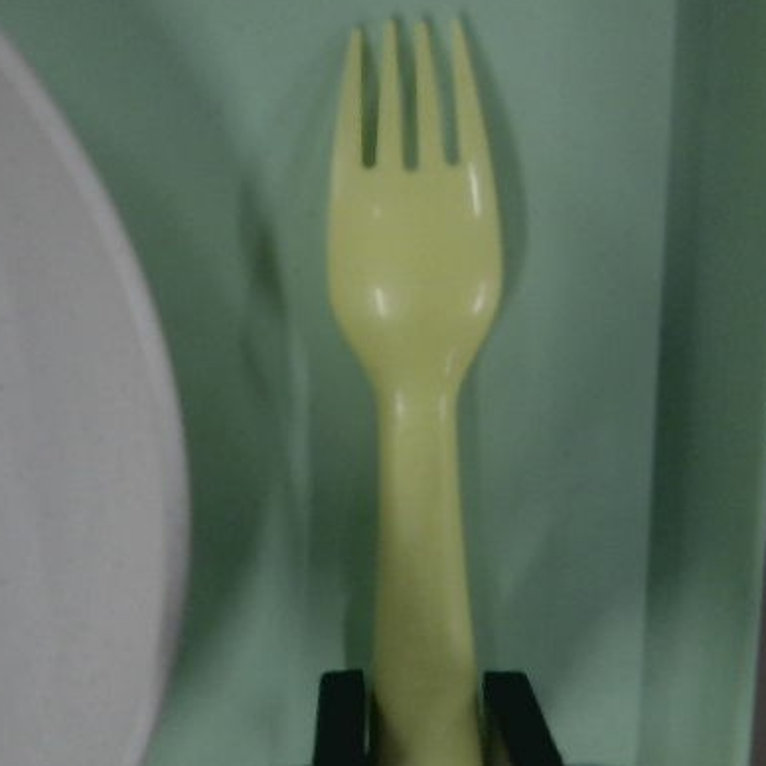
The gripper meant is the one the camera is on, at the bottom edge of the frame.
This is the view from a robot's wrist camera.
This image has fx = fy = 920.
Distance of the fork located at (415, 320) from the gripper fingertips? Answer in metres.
0.073
